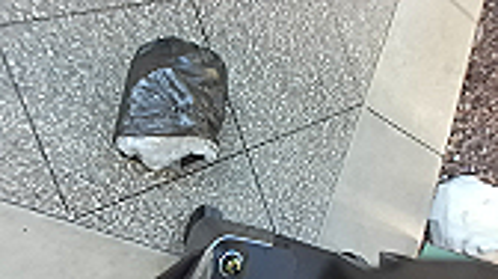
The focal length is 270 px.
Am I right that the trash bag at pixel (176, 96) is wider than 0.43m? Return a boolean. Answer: false
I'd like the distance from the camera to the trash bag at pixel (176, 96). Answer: about 0.698m
